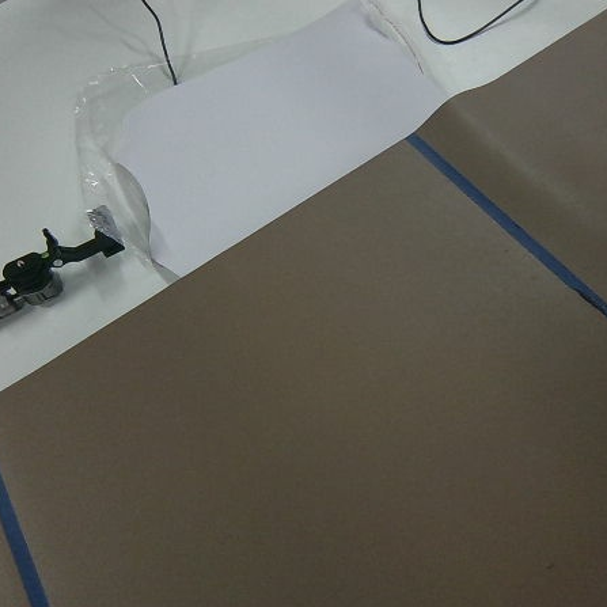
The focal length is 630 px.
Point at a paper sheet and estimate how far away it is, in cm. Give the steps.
Position in the image: (231, 147)
Edges: (147, 199), (397, 43)
Span in pixels = sqrt((397 - 147)^2 + (199 - 43)^2) = 295 px
Real span ≈ 33.6 cm
Distance = focal length * real span / span in pixels = 630 * 33.6 / 295 = 71.8 cm
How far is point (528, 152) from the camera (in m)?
0.519
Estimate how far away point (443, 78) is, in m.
0.726
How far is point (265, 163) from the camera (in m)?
0.674
